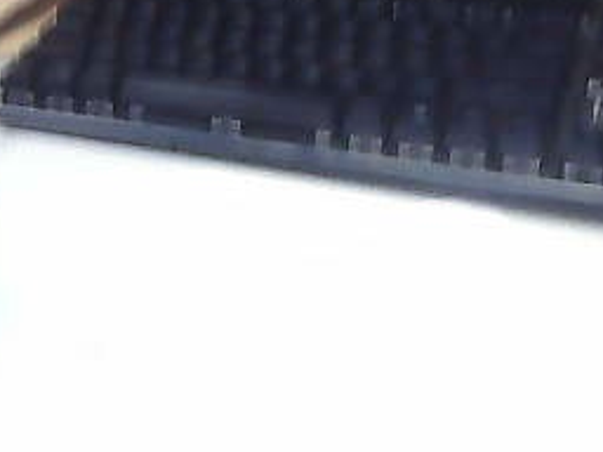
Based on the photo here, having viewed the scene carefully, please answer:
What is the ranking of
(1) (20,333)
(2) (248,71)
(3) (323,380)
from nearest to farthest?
(3) (323,380), (1) (20,333), (2) (248,71)

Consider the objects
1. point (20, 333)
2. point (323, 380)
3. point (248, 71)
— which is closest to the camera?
point (323, 380)

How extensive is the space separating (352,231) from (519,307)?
0.272 ft

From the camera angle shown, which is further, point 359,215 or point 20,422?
point 359,215

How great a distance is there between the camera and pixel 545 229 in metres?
0.466

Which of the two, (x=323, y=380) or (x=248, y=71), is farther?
(x=248, y=71)

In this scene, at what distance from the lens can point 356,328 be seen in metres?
0.436

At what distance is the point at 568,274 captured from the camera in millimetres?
446

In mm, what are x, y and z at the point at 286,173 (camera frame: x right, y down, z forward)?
(-7, -25, 513)

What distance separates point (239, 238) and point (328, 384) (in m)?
0.094

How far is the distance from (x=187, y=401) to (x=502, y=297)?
13.3 cm

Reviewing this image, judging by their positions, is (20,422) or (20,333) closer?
(20,422)

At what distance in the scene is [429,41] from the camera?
1.673 feet

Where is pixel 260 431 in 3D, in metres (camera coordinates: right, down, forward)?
(-0.015, 0.075, 0.404)

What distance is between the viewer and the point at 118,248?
1.592 ft

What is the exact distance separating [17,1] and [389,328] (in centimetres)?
30.8

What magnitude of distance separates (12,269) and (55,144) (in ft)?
0.293

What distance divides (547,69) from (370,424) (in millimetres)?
187

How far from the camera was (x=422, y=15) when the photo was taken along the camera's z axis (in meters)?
0.523

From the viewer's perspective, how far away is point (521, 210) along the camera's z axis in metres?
0.476

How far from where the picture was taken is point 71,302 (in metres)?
0.464

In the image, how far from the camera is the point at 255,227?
0.487 metres

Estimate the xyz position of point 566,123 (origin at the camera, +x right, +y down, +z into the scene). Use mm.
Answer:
(115, -44, 462)
